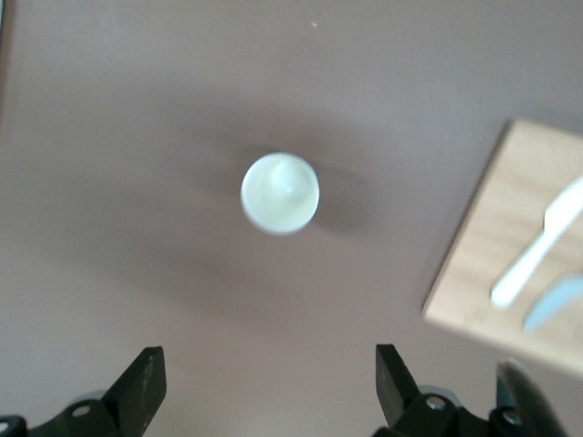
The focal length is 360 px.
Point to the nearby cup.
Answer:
[279,193]

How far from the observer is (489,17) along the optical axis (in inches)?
13.77

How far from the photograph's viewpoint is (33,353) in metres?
0.56

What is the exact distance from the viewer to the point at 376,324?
17.70 inches

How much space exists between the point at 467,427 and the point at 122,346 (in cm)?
53.7

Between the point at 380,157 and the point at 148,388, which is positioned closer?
the point at 148,388

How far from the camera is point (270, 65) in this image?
39.5 centimetres

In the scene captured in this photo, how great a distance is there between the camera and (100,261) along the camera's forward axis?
1.626ft

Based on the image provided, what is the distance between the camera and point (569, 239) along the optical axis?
14.83 inches

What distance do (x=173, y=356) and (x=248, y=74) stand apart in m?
0.40

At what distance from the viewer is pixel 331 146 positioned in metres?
0.41

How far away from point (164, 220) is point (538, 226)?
1.434ft

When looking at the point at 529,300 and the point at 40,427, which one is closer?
the point at 40,427

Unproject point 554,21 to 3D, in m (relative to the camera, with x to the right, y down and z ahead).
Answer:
(0.254, -0.190, 0.342)

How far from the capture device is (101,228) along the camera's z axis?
482 mm

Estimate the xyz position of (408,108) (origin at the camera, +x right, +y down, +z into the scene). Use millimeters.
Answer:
(126, -118, 383)

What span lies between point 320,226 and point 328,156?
3.30 inches

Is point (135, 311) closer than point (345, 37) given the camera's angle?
No
